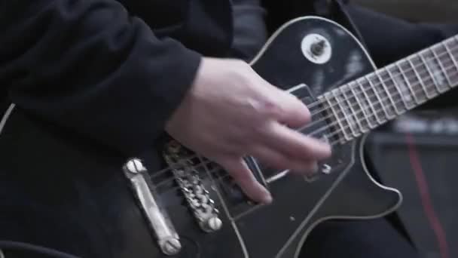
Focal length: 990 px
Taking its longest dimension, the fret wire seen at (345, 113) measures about 5 centimeters.
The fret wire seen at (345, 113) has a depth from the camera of 102 centimeters.
